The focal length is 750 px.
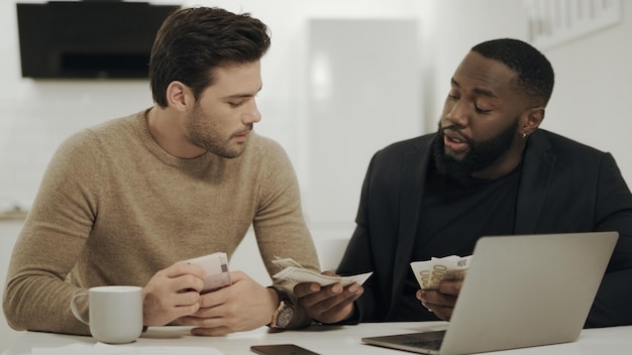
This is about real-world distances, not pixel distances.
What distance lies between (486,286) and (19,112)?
3.78 meters

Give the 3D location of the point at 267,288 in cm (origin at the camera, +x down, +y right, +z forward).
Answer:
(24, -10, 160)

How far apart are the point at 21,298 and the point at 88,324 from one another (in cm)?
21

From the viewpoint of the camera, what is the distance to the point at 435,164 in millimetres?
2016

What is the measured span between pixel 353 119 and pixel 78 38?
1648 millimetres

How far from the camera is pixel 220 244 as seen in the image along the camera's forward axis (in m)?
1.88

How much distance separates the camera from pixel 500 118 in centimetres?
201

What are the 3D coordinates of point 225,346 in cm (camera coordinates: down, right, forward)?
(31, -16, 137)

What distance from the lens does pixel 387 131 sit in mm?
4453

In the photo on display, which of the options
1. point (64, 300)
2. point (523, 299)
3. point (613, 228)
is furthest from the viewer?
point (613, 228)

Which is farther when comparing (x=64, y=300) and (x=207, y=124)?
(x=207, y=124)

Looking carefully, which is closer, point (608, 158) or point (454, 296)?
point (454, 296)

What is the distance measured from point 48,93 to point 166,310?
3.34m

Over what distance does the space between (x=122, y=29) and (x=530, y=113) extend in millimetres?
2900

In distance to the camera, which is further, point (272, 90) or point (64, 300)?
point (272, 90)

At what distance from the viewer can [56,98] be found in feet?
14.5

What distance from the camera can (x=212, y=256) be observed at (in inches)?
55.4

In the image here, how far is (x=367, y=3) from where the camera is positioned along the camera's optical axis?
481 cm

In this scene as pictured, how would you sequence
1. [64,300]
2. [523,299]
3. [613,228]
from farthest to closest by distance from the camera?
[613,228] → [64,300] → [523,299]

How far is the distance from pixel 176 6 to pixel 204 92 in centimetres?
267

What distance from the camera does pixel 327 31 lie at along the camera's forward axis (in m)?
4.39

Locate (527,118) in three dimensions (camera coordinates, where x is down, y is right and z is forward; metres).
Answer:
(-0.16, 0.58, 2.04)

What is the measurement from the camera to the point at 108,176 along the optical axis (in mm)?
1757
